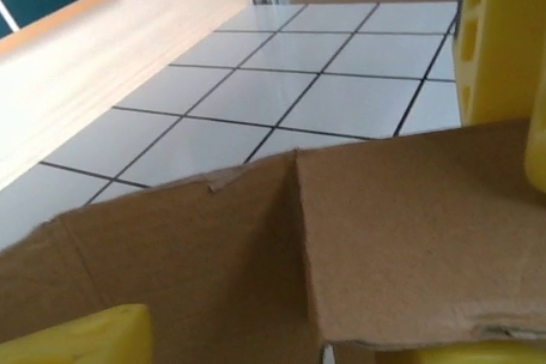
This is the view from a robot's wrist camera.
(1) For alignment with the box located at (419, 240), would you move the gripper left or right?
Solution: right
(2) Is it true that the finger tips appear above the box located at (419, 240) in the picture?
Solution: no
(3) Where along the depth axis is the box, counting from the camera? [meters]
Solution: 0.074
